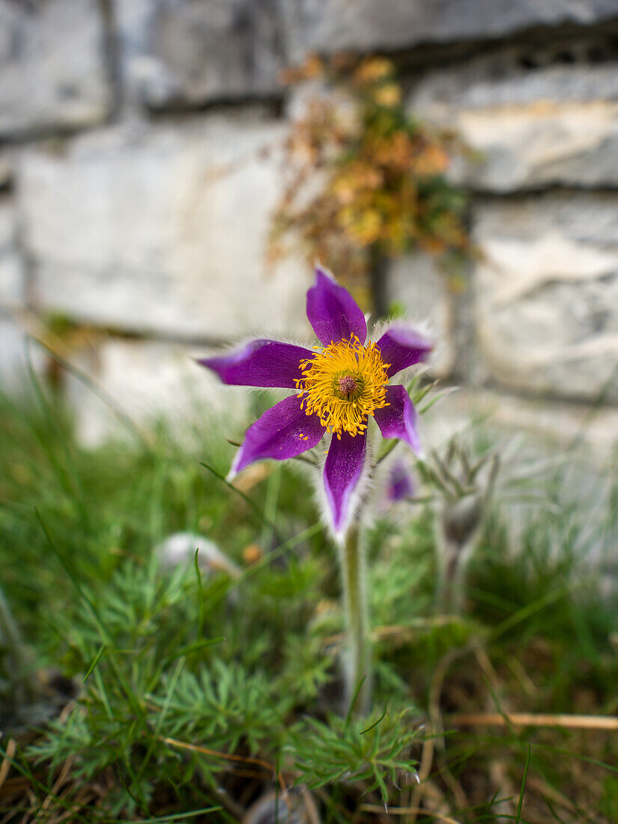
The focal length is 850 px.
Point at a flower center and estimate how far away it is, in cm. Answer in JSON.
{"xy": [344, 385], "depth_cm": 21.6}
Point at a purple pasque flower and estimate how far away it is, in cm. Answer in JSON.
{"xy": [329, 392], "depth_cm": 21.9}
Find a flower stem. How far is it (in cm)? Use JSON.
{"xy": [356, 621], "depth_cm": 24.4}
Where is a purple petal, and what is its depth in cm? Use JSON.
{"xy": [261, 364], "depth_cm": 21.8}
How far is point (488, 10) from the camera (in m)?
0.356
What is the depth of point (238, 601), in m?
0.301
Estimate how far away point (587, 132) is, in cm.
35.6
